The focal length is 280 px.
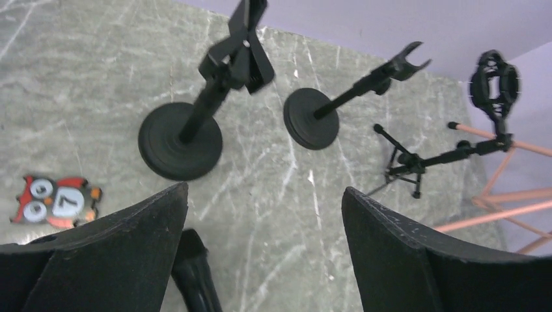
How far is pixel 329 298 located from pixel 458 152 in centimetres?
30.2

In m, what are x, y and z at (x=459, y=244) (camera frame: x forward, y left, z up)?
(0.077, -0.051, -0.024)

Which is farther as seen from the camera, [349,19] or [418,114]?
[418,114]

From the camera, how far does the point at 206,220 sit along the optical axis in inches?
14.71

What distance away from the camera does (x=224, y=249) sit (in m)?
0.375

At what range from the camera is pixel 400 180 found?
587mm

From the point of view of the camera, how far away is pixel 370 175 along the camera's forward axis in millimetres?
546

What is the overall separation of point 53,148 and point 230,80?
9.82 inches

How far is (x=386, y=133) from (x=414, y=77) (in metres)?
0.263

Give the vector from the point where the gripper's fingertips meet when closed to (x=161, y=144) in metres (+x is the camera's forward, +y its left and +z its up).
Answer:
(0.206, 0.139, 0.034)

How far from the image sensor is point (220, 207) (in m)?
0.388

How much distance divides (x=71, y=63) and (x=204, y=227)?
26.3 cm

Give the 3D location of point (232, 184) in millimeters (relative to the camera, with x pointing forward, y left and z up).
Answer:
(405, 61, -38)

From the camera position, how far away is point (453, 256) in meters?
0.061

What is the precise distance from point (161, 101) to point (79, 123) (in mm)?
102

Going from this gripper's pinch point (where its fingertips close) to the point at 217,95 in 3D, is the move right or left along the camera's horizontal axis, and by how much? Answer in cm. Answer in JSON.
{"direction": "left", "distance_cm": 4.4}

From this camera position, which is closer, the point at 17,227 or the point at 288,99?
the point at 17,227

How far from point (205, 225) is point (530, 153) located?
838mm

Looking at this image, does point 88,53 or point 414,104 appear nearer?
point 88,53

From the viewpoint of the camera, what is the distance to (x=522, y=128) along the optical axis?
2.409 feet

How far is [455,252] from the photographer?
2.53 inches

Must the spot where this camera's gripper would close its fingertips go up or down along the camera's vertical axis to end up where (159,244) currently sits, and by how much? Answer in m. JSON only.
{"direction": "down", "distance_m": 0.018}

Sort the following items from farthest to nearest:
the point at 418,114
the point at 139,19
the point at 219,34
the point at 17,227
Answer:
the point at 418,114, the point at 219,34, the point at 139,19, the point at 17,227

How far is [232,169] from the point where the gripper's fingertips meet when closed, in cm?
26.7

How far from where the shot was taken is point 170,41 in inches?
16.34

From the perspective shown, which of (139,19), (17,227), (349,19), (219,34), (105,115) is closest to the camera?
(17,227)

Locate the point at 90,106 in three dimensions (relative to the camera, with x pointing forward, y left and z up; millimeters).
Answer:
(341, 226, 62)
